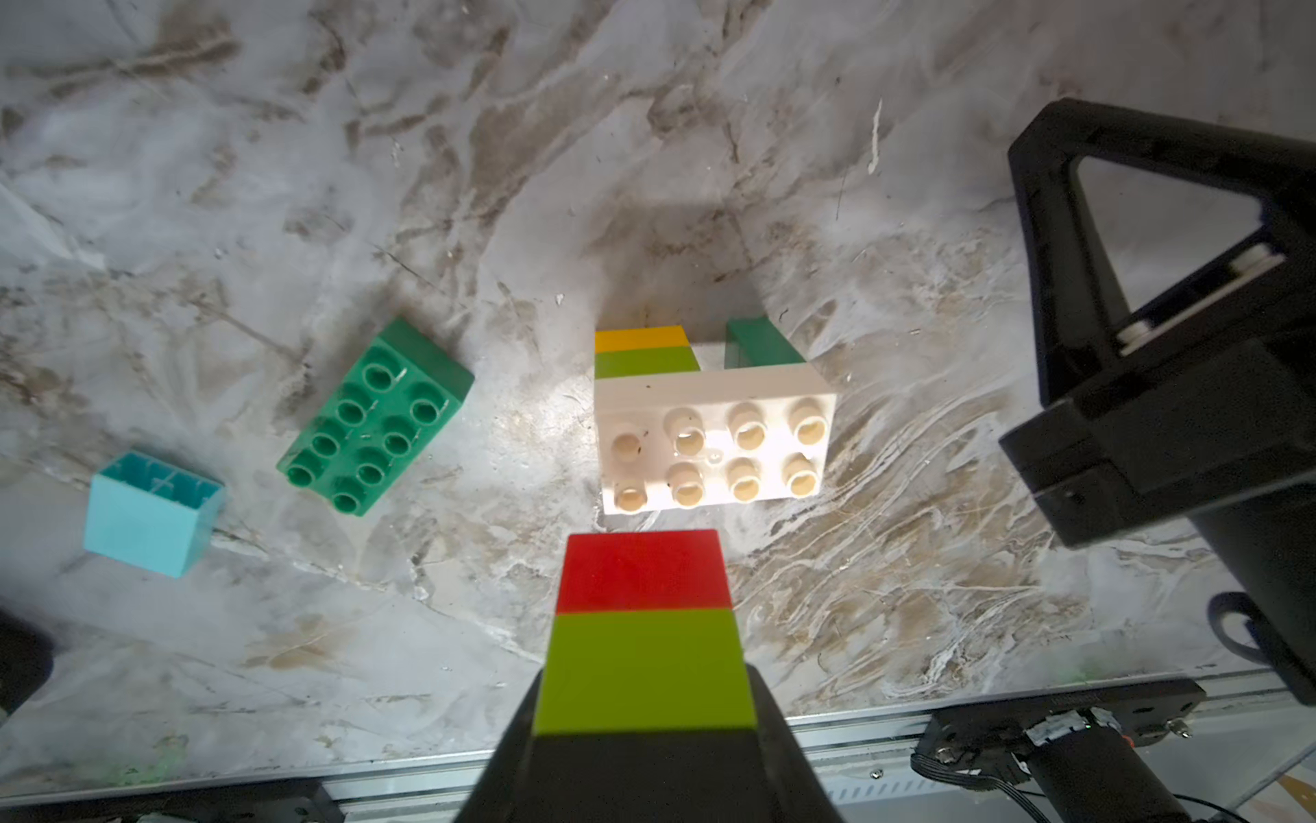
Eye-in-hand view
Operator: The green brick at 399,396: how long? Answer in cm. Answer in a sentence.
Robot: The length of the green brick at 399,396 is about 6.7 centimetres.
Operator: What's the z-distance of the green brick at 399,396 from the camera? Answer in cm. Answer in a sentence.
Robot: The camera depth at the green brick at 399,396 is 15.3 centimetres.
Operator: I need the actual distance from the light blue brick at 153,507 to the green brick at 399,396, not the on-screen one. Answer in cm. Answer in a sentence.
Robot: Taking depth into account, the light blue brick at 153,507 and the green brick at 399,396 are 10.6 centimetres apart.
